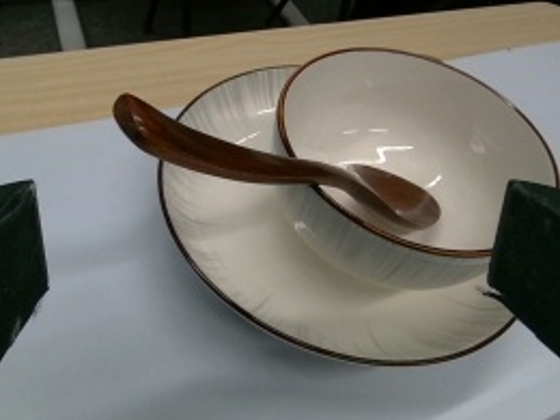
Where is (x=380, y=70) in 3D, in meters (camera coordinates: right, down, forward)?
(0.048, -0.067, 0.228)

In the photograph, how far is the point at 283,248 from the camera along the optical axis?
22.6 centimetres

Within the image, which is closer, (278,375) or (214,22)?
(278,375)

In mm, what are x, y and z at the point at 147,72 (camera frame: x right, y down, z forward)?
(-98, -102, 335)

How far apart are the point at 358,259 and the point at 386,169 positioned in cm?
7.9

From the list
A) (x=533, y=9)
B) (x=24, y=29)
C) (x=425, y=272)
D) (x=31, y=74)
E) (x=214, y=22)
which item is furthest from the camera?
(x=214, y=22)

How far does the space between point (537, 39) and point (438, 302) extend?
0.384 meters

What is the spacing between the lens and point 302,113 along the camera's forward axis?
21.4 cm

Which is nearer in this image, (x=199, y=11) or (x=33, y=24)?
(x=33, y=24)

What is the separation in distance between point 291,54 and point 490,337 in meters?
0.273

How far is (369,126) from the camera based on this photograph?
23.8 cm

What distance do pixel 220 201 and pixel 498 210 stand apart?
4.92 inches

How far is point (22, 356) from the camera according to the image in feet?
0.577

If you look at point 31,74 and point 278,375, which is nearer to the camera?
point 278,375

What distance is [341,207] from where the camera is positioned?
16.2 cm

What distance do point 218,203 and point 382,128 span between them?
0.295 ft

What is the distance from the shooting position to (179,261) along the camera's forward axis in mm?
218

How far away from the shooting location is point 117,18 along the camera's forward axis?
147.7 centimetres

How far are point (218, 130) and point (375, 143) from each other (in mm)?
84

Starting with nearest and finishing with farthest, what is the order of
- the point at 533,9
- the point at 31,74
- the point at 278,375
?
the point at 278,375, the point at 31,74, the point at 533,9

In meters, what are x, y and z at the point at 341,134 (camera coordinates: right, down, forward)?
(0.030, -0.037, 0.233)

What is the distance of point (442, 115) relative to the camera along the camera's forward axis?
0.232m

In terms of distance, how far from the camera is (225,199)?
0.769ft
